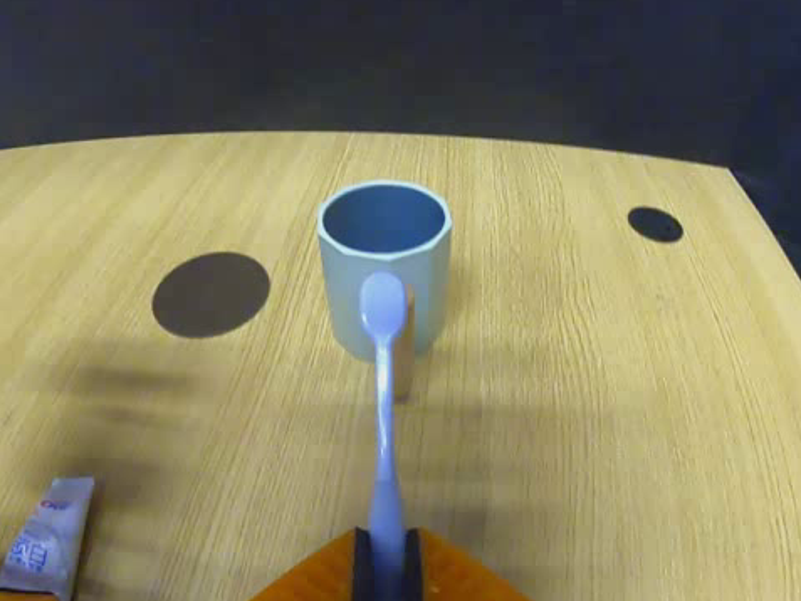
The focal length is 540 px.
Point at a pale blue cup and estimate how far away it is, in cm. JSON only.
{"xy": [385, 219], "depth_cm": 33.5}
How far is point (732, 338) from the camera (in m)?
0.34
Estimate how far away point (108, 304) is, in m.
0.39
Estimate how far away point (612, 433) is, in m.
0.29
